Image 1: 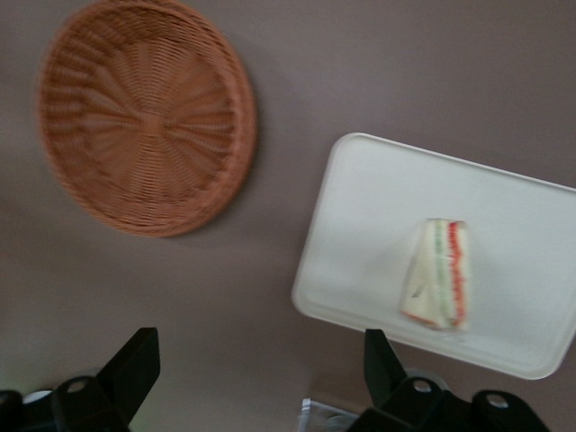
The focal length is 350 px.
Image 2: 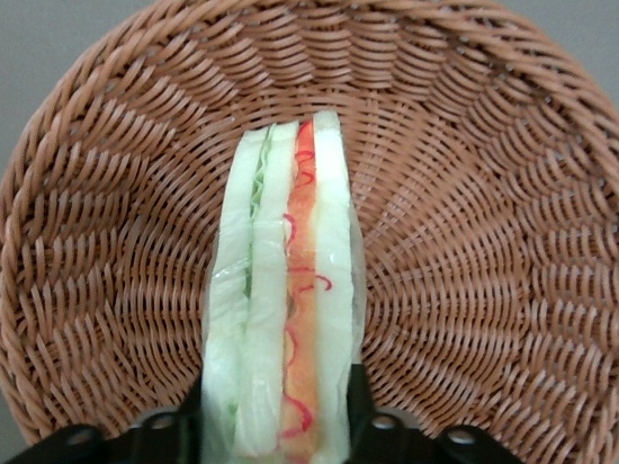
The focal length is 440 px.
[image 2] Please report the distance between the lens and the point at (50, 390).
Roughly 8.1 in.
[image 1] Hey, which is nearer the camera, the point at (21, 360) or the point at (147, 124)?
The point at (147, 124) is the nearer one.
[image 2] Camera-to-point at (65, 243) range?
It's about 8.1 in away.
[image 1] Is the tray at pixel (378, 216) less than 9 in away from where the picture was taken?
No.
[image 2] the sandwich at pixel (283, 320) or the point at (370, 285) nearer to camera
Pretty sure it's the sandwich at pixel (283, 320).
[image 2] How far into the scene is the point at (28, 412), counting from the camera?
I'd say 7.8 in.
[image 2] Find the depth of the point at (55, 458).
Roughly 3.9 in.
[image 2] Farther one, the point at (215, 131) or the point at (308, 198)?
The point at (215, 131) is deeper.
